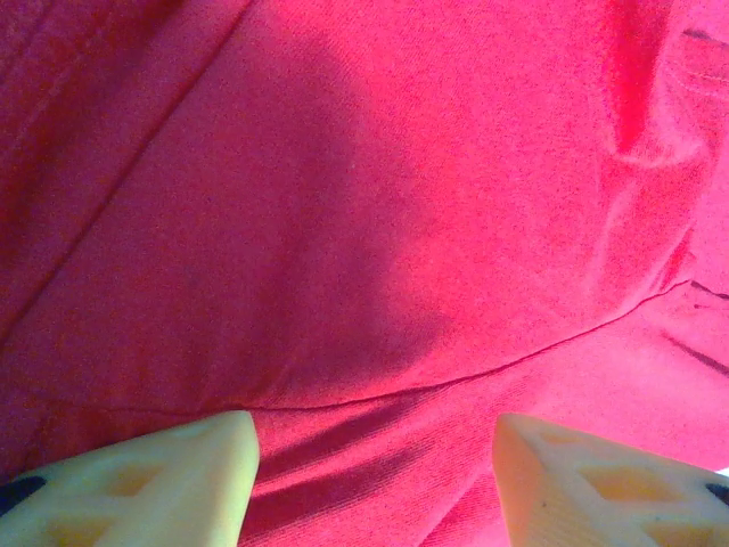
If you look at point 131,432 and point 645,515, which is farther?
point 131,432

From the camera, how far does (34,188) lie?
6.8 centimetres

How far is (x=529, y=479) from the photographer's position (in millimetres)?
74

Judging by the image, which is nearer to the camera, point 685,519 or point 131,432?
point 685,519

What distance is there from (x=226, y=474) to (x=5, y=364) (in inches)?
1.57

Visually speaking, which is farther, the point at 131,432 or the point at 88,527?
the point at 131,432

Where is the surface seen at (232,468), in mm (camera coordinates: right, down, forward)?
(-25, 37, 84)

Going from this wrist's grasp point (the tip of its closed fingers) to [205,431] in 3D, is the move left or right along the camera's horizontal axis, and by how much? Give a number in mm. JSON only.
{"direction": "left", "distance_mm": 30}

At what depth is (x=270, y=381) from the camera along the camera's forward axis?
0.09 meters

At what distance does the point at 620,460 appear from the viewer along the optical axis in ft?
0.23

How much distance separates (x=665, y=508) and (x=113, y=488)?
0.262ft

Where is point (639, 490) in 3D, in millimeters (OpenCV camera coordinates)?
(42, 34, 68)

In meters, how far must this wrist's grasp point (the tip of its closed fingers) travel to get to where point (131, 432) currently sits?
0.05

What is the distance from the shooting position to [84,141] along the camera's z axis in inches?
2.78

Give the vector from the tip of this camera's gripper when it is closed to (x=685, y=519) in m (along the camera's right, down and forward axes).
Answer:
(0.040, -0.002, -0.036)

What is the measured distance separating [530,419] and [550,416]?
73 millimetres

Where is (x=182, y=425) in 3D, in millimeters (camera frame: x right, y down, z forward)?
(-34, 29, 83)

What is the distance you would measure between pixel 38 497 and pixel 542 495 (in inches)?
2.90

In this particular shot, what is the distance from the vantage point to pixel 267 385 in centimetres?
9.2

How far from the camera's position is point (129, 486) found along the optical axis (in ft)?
0.23

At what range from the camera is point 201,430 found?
8.0 cm

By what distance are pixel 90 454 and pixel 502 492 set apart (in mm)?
75

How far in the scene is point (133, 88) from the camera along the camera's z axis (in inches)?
2.86
